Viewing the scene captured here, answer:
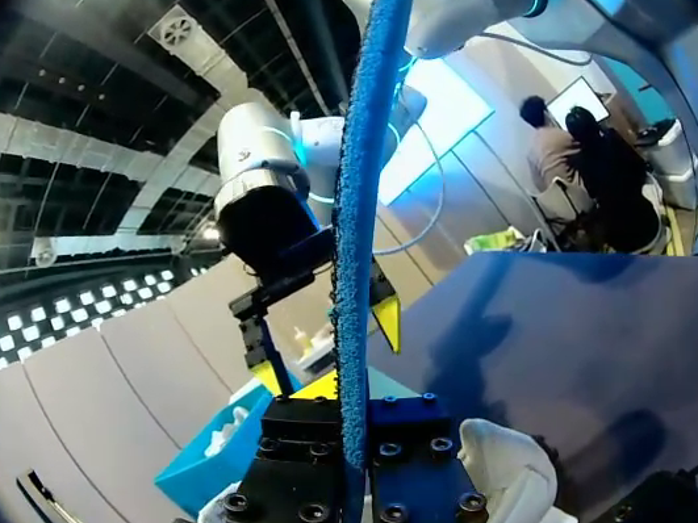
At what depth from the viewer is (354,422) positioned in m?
0.066

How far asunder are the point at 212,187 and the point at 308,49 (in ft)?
13.364

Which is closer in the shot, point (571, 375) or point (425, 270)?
point (571, 375)

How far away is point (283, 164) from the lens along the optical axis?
25.8cm

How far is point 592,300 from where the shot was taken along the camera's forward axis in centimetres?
25.7

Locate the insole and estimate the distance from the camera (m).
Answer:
(362, 204), 0.053 m

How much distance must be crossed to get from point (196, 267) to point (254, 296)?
7.915 m

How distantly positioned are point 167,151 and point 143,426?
16.936 ft

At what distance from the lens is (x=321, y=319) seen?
255.4 centimetres

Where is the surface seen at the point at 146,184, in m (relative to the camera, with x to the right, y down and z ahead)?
(-4.298, -1.626, 4.591)

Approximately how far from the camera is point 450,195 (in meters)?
1.986

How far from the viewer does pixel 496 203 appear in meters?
1.868

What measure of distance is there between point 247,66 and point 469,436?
19.272 feet

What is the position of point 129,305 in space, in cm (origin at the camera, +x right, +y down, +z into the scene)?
(-503.4, 99.4, 485.3)

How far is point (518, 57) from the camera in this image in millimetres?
1611

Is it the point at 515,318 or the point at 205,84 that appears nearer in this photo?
the point at 515,318

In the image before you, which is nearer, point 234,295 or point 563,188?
point 563,188

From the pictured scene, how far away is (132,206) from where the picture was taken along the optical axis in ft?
15.247
